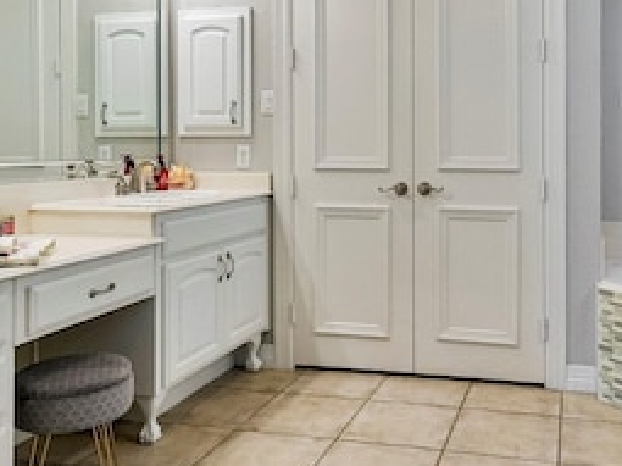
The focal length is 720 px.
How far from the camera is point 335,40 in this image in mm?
3368

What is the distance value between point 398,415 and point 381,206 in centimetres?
94

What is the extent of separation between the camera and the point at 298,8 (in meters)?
3.40

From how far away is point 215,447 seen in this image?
2763mm

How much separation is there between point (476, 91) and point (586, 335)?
118 centimetres

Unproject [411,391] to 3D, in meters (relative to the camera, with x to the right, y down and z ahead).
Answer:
(0.46, 0.69, 3.25)

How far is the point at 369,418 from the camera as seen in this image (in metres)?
2.97

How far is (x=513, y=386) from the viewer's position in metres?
3.25

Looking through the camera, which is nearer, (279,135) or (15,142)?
(15,142)

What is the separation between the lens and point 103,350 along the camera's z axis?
113 inches

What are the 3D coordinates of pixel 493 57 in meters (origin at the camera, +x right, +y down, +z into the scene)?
(0.83, -0.79, 3.11)

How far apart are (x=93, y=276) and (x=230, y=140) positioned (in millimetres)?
1395

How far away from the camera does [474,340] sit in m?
3.29

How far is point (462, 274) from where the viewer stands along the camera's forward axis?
3.27 metres

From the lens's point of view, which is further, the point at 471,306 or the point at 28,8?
the point at 471,306

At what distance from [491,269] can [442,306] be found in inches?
11.3

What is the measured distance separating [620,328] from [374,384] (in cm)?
112

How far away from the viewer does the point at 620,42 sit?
3.46 metres

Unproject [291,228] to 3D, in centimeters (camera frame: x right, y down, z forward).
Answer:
(-8, -4, 354)

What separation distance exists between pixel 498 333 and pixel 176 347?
1398 mm
